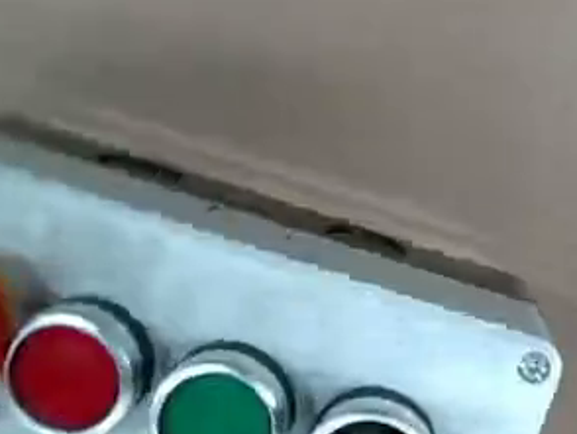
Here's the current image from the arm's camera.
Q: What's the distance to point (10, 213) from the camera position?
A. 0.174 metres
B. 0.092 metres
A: A
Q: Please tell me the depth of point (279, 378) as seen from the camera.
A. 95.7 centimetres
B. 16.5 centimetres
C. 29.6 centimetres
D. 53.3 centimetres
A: B
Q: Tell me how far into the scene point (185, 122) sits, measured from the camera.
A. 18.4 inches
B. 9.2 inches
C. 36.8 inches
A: B
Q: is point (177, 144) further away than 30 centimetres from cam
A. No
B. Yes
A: A
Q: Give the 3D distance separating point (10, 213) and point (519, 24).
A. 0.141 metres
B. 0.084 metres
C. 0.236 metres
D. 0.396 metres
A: A
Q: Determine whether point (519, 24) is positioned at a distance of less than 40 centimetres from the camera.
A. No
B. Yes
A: B
